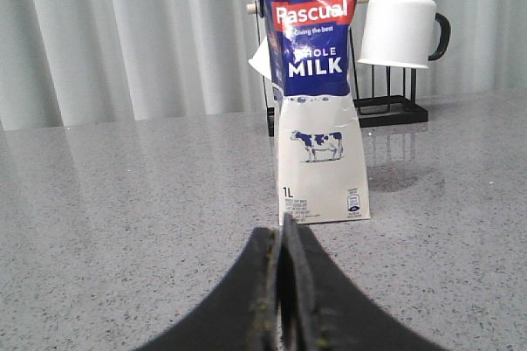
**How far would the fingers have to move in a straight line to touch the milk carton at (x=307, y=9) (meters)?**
0.221 meters

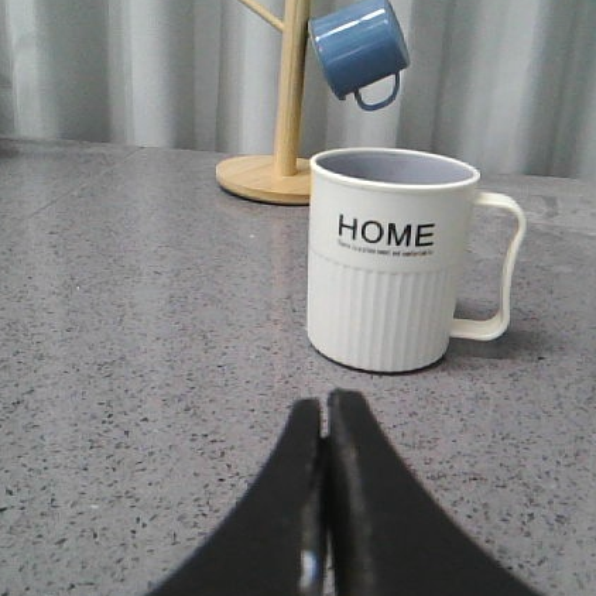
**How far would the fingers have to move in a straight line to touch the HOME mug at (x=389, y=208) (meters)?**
0.188 meters

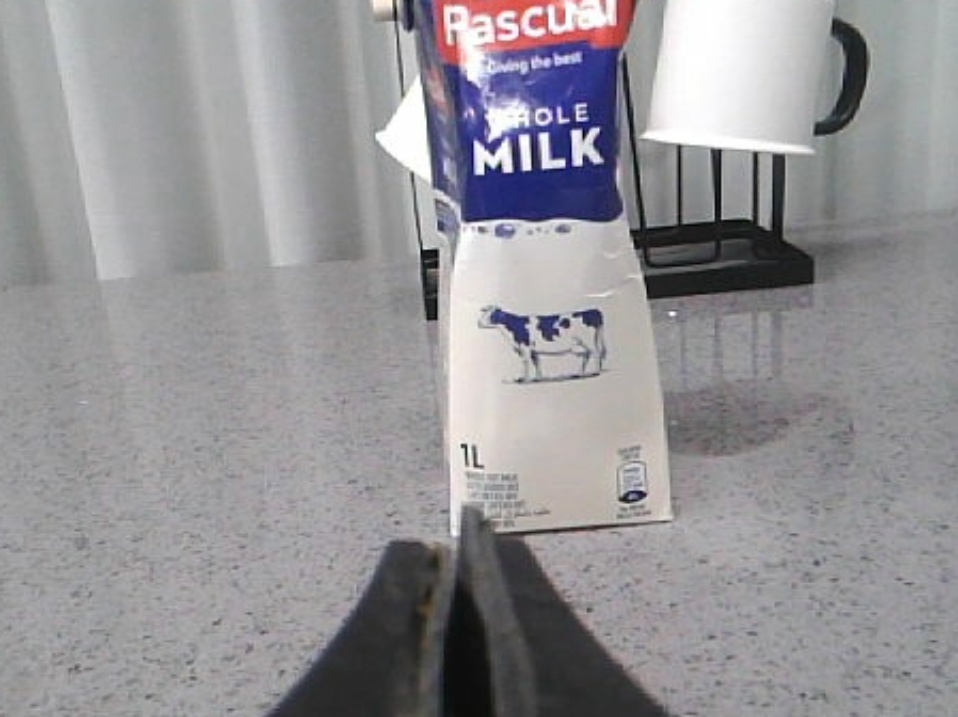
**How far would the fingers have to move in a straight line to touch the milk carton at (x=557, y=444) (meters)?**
0.226 meters

